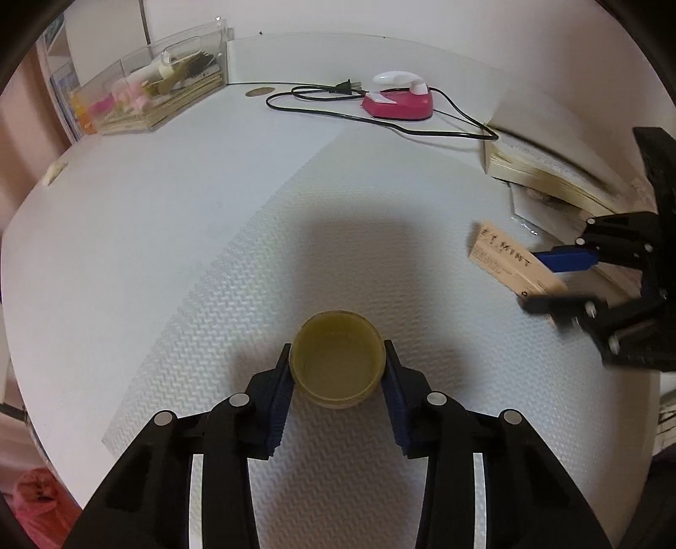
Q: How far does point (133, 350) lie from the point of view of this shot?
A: 128mm
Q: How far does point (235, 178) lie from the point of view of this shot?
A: 201mm
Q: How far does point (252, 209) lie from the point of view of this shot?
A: 181mm
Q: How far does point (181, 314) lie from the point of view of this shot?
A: 140mm
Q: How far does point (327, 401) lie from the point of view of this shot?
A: 94mm
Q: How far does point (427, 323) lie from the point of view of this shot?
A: 140mm
